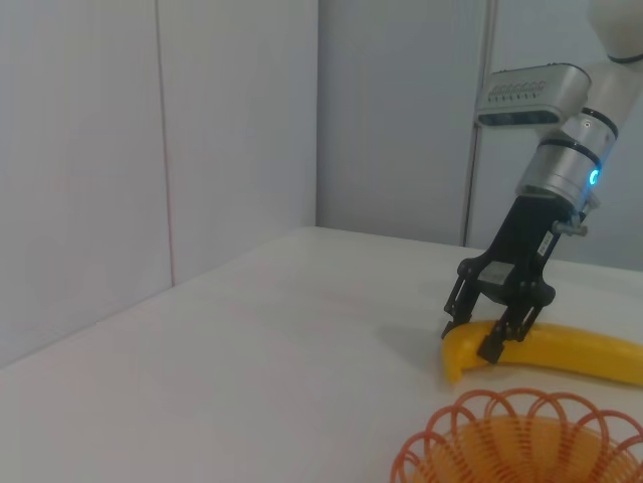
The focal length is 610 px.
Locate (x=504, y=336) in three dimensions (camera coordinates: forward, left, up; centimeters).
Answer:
(49.3, -15.2, -7.4)

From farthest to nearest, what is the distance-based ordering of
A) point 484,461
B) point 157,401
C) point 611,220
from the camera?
point 611,220 > point 157,401 > point 484,461

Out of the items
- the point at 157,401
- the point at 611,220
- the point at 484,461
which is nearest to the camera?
the point at 484,461

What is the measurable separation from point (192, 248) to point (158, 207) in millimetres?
82

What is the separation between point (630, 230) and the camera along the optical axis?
823 mm

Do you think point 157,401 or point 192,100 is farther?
point 192,100

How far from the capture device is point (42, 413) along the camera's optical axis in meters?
0.44

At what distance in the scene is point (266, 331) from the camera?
0.58 m

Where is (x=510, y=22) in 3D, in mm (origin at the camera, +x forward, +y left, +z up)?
(818, -259, 293)

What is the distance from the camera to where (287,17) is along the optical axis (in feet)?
2.72

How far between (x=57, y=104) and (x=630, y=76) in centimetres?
47.7

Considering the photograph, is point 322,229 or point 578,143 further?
point 322,229

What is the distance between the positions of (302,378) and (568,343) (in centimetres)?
21.9

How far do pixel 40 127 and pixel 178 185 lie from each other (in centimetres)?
18.9

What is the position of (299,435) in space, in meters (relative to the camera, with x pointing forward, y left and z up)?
(0.418, 0.010, -0.130)

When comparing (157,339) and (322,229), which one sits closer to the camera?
(157,339)

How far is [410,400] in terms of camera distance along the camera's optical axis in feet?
1.52

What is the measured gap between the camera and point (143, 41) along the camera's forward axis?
59.0 centimetres

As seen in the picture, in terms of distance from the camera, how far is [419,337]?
0.57m

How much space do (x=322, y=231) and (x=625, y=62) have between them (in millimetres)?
511

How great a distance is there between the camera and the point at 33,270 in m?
0.52

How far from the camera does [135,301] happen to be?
2.096 ft

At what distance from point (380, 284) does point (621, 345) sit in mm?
278
